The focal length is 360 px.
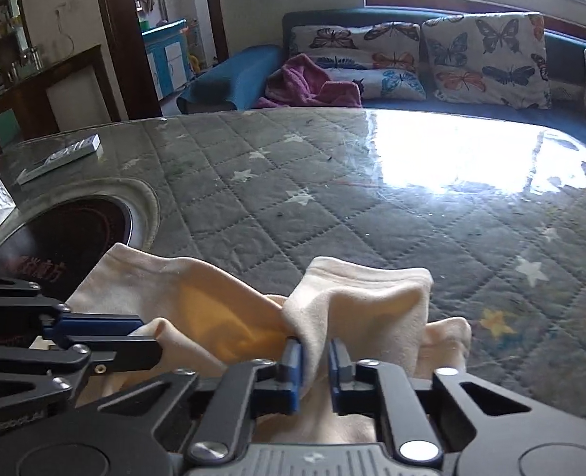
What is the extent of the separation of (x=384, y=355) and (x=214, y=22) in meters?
2.06

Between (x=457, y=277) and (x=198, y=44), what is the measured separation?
4.04 metres

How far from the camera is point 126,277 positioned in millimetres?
234

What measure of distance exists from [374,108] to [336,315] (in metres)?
1.29

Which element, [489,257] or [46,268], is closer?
[489,257]

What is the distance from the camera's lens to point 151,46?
7.918 feet

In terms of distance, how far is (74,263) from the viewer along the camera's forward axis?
28.0 centimetres

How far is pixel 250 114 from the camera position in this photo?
47.4cm

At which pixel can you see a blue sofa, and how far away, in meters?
[237, 71], 1.213 meters

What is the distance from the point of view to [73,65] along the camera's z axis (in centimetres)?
175.4

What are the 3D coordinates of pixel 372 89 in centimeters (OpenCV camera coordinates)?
(31.3, -60.1, 132.1)

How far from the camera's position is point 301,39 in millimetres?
1496

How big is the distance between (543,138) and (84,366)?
501 millimetres

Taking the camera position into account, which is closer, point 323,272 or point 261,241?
point 323,272

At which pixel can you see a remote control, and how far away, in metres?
(63,158), 0.461 metres

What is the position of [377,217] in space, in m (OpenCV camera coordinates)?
(0.065, -0.016, 0.269)

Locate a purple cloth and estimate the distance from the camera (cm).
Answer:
(309, 85), 129.4 cm

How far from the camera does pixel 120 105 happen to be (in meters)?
2.16

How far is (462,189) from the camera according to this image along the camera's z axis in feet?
0.94

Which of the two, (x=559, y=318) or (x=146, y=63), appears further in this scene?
(x=146, y=63)
